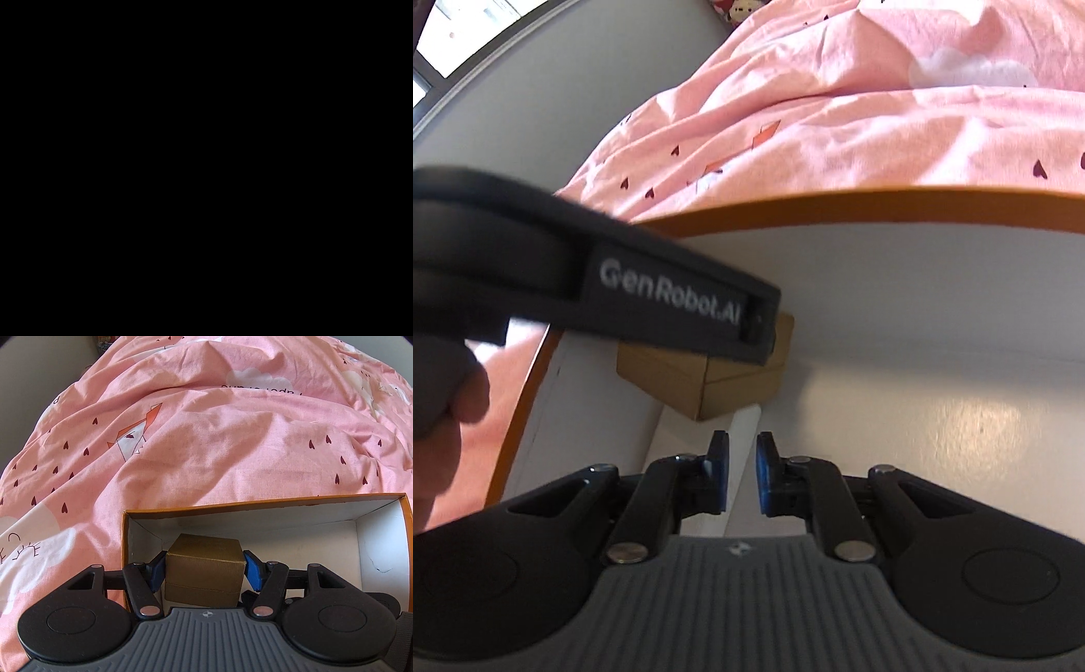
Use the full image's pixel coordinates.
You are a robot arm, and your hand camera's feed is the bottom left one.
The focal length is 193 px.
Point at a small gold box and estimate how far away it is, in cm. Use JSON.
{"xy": [204, 568], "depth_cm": 12.1}
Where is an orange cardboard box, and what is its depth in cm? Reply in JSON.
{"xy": [258, 503], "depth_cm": 13.0}
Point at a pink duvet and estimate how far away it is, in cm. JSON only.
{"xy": [207, 426], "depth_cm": 24.5}
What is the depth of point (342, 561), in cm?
22.6
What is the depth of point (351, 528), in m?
0.238
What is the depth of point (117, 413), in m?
0.287
